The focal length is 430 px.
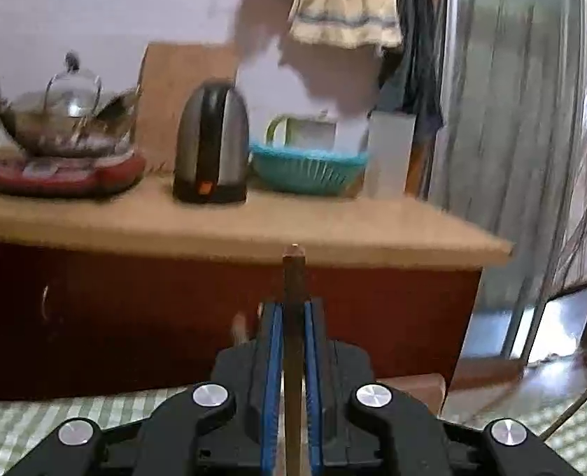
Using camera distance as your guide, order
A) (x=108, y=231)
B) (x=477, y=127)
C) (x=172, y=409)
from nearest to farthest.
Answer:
(x=172, y=409)
(x=108, y=231)
(x=477, y=127)

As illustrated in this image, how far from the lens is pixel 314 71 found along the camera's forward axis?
1.143m

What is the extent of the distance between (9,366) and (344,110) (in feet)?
3.464

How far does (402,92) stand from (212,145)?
1.989 ft

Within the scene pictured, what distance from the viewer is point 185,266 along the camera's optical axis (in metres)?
0.653

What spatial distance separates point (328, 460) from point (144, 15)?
4.015 feet

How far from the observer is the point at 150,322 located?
671 mm

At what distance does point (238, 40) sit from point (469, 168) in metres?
1.029

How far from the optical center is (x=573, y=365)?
5.871 feet

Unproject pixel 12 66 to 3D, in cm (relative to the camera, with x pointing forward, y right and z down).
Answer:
(98.5, -81.8, -48.3)

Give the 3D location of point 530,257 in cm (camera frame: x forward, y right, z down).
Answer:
(168.5, 103.4, 10.1)

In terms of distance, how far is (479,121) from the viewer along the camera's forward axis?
1.553 m

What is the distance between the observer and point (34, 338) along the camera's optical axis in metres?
0.646

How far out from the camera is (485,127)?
1563 mm

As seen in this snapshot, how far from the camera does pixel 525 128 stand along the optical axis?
5.203 feet

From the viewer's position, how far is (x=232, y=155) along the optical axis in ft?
2.590

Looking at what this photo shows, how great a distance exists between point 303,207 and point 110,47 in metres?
0.718

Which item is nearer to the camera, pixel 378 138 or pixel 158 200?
pixel 158 200

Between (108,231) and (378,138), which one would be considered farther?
(378,138)

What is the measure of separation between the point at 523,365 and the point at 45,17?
226.5 centimetres

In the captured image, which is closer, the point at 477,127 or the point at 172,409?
the point at 172,409

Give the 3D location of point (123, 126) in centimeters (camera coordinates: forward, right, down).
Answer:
(84.6, -36.3, -23.4)

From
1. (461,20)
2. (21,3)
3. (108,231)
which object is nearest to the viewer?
(108,231)
